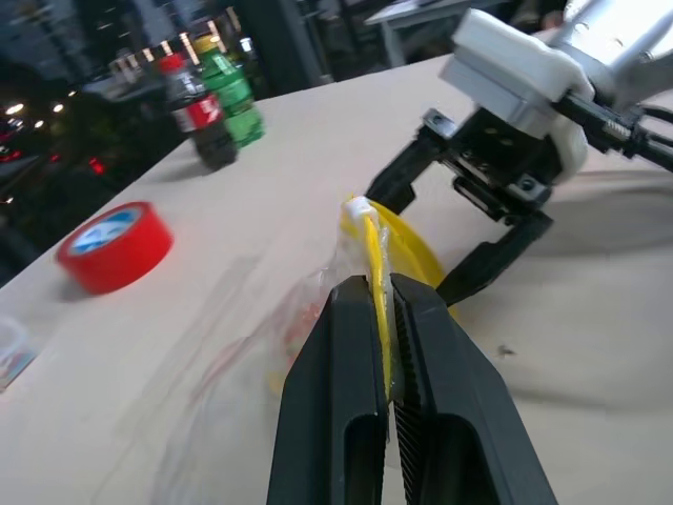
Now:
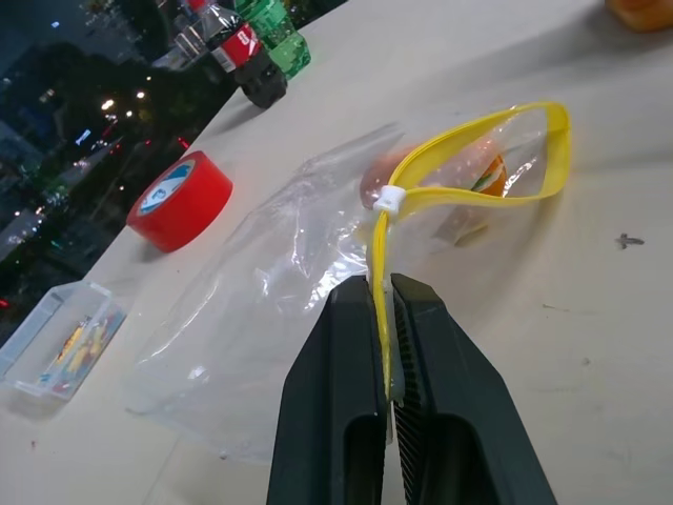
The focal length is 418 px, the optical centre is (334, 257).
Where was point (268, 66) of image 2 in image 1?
[225, 135]
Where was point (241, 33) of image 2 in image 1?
[205, 101]
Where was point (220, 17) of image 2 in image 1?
[188, 84]
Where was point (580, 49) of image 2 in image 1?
hidden
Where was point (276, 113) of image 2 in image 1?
[225, 175]
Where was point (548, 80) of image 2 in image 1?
[465, 217]
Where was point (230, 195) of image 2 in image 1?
[172, 246]
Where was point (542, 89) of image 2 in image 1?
[460, 223]
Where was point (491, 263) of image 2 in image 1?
hidden
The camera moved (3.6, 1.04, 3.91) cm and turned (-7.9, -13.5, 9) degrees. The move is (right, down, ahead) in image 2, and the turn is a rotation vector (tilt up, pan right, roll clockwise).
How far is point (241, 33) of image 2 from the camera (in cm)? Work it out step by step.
Same point in image 1: (205, 101)
Lens distortion: small
With the camera's turn undone = (205, 101) rotated by (7.9, 13.5, -9) degrees = (276, 57)
Disparity in x = 276 - 241 = 35 px
Pixels from centre = 276 - 334 = -58 px
Depth = (focal length × move right - pixels from centre × move ahead) / disparity = (418 × 3.6 - (-58) × 3.91) / 35 = (1504.8 - (-226.78)) / 35 = 1731.58 / 35 = 49.5 cm
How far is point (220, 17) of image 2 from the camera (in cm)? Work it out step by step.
Same point in image 1: (188, 84)
Lens distortion: small
With the camera's turn undone = (188, 84) rotated by (7.9, 13.5, -9) degrees = (257, 43)
Disparity in x = 257 - 220 = 37 px
Pixels from centre = 257 - 334 = -77 px
Depth = (focal length × move right - pixels from centre × move ahead) / disparity = (418 × 3.6 - (-77) × 3.91) / 37 = (1504.8 - (-301.07)) / 37 = 1805.87 / 37 = 48.8 cm
